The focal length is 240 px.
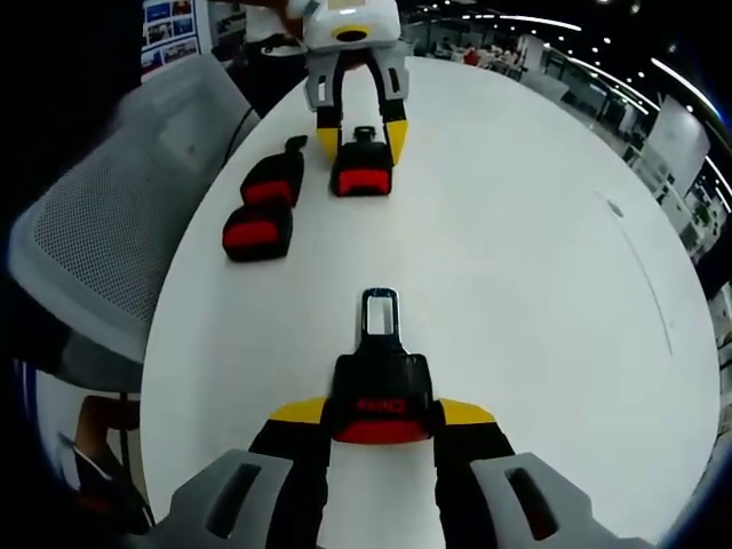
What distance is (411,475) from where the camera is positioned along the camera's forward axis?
11.0cm

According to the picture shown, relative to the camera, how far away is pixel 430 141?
0.944ft

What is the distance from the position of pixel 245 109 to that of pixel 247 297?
40.1 centimetres

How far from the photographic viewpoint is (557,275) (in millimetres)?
182

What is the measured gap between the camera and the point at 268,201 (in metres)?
0.183

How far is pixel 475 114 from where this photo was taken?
37.4 centimetres

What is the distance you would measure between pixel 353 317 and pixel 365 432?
0.078 m

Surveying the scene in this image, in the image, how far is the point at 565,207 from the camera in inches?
9.34

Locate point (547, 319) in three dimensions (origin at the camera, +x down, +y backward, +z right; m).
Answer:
(0.029, -0.160, 0.142)

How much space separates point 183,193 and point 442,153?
346 mm

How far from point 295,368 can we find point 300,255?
0.286 feet

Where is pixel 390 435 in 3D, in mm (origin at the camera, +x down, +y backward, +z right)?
(73, -100, 8)

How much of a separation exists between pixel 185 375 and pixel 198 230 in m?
0.148

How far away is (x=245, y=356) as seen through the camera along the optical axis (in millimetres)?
143

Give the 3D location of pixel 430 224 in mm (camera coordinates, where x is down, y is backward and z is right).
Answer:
(-51, -204, 50)

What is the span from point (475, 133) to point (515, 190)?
155 millimetres

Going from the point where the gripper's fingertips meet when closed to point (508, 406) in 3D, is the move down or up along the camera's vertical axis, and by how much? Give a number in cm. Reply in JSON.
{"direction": "down", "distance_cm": 2.1}

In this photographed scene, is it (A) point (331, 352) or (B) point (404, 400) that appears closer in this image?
(B) point (404, 400)

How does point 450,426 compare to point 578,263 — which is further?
point 578,263

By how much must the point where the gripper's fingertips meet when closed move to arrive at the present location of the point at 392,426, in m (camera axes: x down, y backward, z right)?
(0.005, 0.025, 0.005)

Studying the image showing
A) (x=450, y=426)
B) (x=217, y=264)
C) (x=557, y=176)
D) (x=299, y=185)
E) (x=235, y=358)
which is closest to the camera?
(x=450, y=426)

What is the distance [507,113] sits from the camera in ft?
1.368

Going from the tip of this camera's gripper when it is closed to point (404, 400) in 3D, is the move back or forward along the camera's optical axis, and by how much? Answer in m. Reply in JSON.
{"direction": "back", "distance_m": 0.019}

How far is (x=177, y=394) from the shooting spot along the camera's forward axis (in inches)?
4.85

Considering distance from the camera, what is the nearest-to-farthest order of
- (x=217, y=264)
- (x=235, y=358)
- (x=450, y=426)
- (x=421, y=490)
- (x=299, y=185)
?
(x=450, y=426)
(x=421, y=490)
(x=235, y=358)
(x=217, y=264)
(x=299, y=185)

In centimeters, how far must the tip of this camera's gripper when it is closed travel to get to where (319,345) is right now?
5.1

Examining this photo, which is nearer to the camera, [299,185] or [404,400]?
[404,400]
